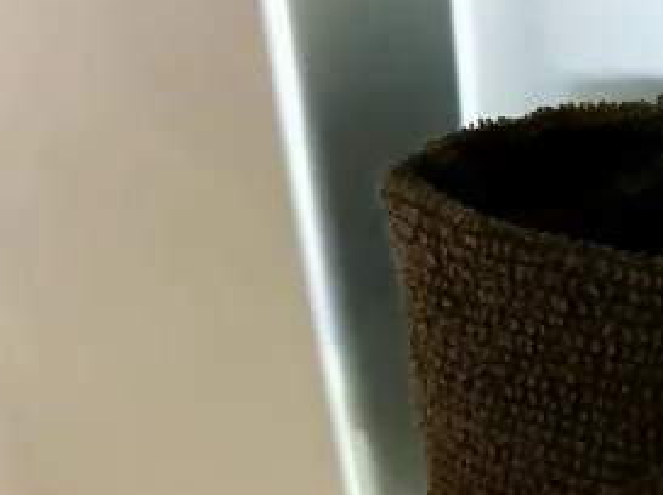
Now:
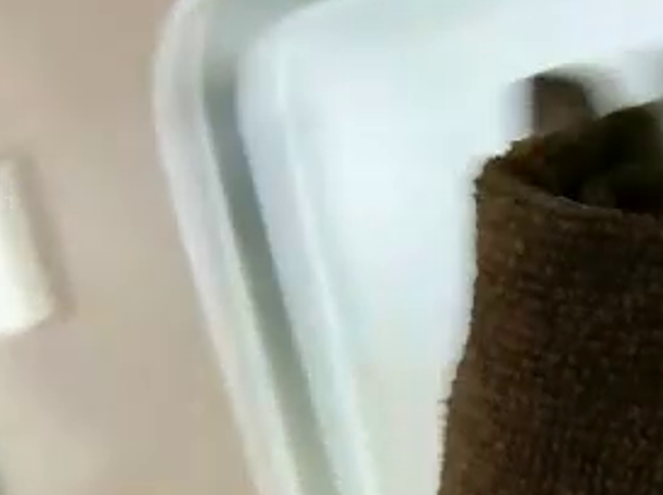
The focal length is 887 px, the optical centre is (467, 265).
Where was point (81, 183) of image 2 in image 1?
out of view
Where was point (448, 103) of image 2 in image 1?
out of view
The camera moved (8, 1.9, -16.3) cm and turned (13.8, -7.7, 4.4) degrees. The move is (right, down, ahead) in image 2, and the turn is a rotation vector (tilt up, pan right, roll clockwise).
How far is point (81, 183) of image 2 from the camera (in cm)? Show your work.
In image 1: out of view, so can't triangulate
Depth ≈ 44.4 cm
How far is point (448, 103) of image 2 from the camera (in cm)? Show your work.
In image 1: out of view, so can't triangulate
Depth ≈ 23.9 cm
